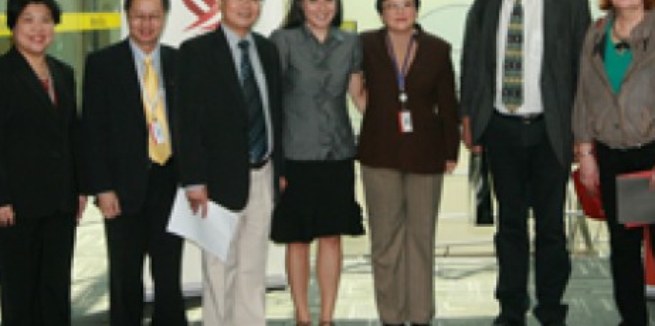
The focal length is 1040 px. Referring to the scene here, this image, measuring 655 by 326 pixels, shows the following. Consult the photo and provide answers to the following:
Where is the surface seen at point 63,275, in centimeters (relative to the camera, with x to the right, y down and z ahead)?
(-89, 38, 356)

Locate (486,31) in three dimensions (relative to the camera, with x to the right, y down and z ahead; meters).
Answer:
(0.62, -0.51, 4.05)

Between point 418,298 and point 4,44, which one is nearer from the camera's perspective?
point 418,298

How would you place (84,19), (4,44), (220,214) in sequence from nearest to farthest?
(220,214) → (4,44) → (84,19)

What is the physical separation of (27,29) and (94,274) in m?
2.70

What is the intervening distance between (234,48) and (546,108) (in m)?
1.20

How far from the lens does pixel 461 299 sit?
5.02 m

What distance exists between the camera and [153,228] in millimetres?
3775

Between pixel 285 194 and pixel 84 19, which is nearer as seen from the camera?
pixel 285 194

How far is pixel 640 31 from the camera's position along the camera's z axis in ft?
11.6

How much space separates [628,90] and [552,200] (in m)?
0.64

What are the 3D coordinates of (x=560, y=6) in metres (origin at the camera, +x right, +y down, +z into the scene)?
(0.89, -0.60, 3.95)

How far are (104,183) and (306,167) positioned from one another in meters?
0.78

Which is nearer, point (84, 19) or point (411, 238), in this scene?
point (411, 238)

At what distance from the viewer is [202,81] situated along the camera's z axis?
3.56m

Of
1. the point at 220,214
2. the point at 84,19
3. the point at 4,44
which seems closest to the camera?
the point at 220,214

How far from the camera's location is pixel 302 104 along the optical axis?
3922 millimetres

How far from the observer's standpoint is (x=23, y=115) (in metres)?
3.37

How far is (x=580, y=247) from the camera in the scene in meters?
6.25

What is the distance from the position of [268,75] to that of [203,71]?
25 cm

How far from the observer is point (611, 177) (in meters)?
3.66

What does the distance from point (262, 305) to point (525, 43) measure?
1.40 metres

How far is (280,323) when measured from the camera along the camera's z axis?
15.1ft
